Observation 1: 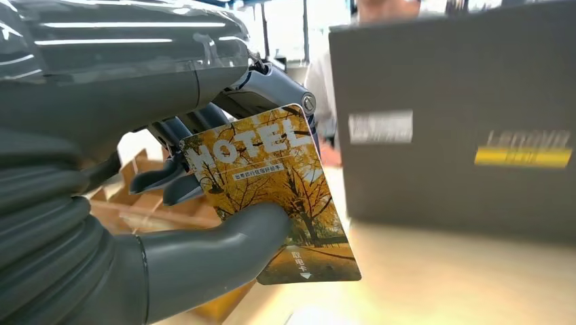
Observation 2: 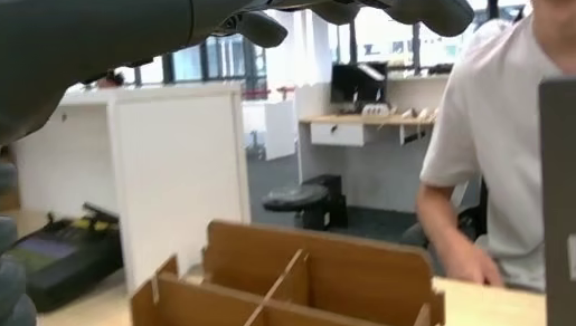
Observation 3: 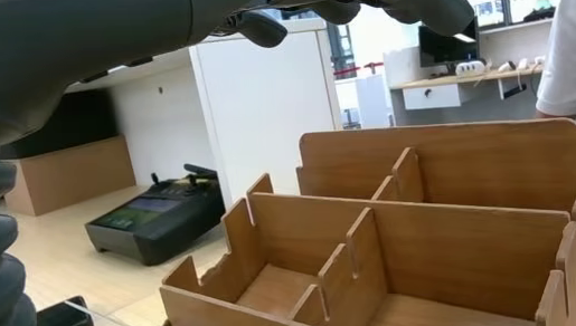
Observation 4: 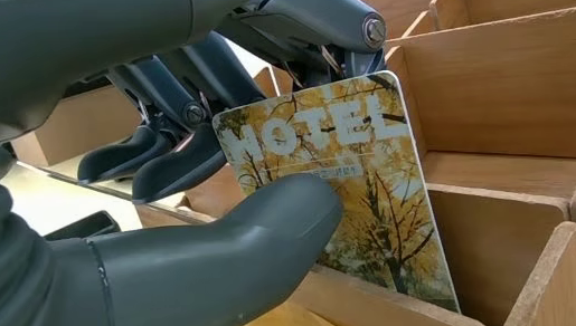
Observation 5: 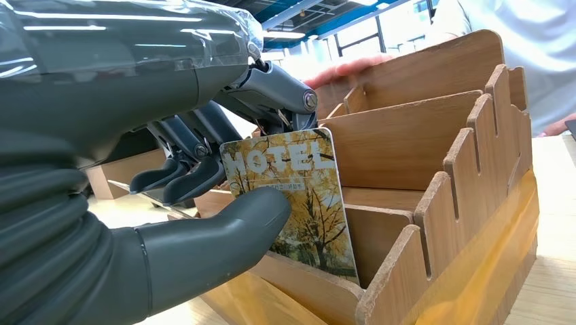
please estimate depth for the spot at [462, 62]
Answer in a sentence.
It's about 208mm away.

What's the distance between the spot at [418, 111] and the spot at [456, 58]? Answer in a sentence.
The distance is about 56mm.

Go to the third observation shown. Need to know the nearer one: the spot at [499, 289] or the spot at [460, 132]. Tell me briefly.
Looks like the spot at [499, 289].

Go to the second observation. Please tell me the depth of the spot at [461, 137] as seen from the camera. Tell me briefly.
About 771mm from the camera.

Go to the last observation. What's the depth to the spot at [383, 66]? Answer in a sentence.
It's 244mm away.

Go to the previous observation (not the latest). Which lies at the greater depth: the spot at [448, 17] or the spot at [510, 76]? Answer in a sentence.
The spot at [448, 17] sits farther back.

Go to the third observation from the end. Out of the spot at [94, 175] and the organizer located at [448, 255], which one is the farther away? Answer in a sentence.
The farther one is the spot at [94, 175].

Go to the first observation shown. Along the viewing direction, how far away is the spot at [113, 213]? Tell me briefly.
Roughly 303mm from the viewpoint.

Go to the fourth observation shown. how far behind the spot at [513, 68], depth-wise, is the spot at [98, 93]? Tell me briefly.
897mm.

